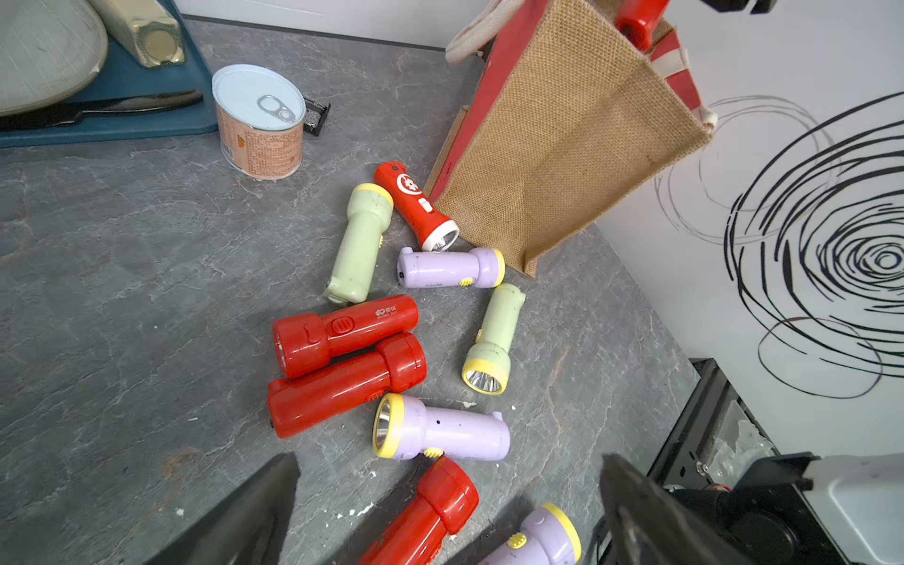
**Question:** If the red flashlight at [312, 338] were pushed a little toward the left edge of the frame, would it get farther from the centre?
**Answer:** yes

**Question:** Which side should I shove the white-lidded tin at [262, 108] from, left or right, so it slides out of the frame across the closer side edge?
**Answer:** right

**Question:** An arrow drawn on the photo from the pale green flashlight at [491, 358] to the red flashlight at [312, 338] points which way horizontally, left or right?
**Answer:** left

